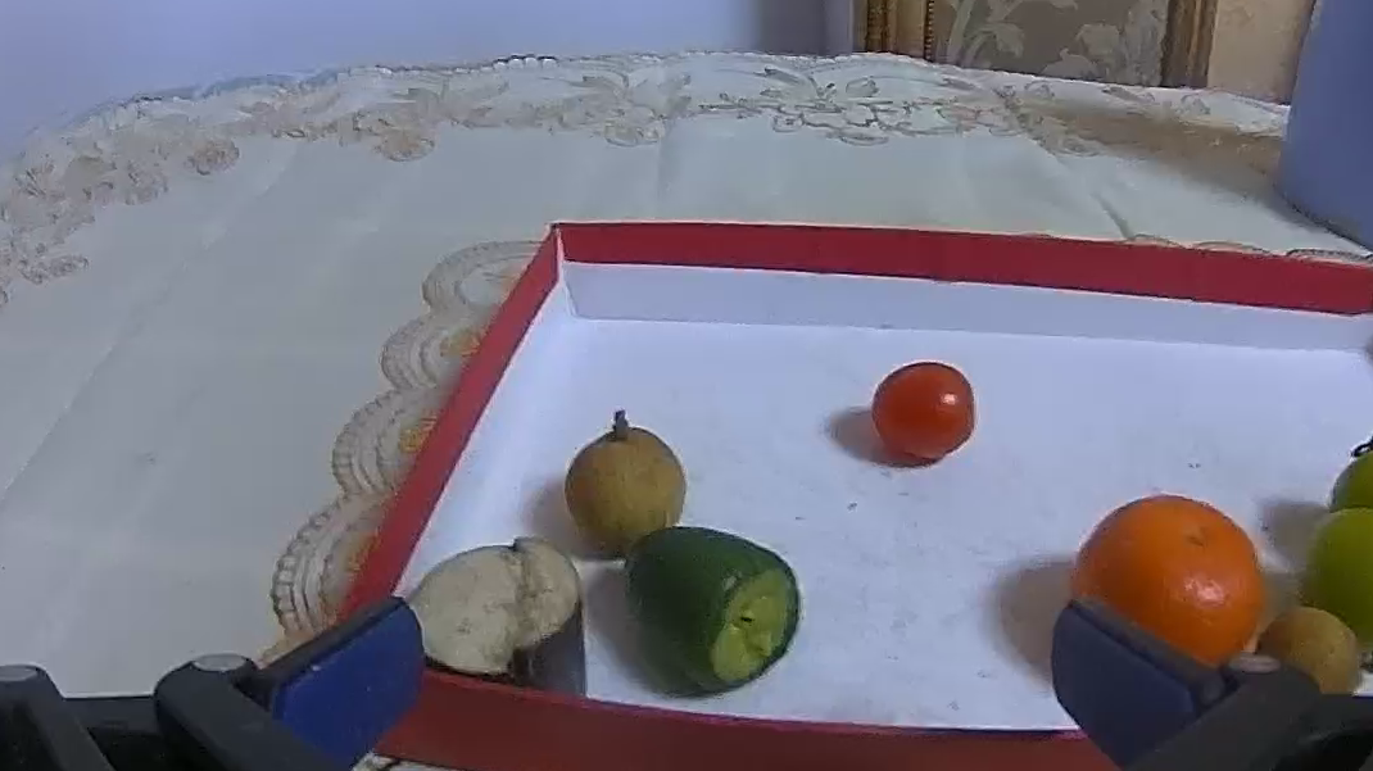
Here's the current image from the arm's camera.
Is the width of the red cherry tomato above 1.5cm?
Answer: yes
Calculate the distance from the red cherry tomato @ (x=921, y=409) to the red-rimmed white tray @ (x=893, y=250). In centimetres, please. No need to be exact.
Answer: roughly 7cm
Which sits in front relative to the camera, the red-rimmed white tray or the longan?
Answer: the longan
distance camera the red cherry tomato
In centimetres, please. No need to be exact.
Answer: roughly 24cm
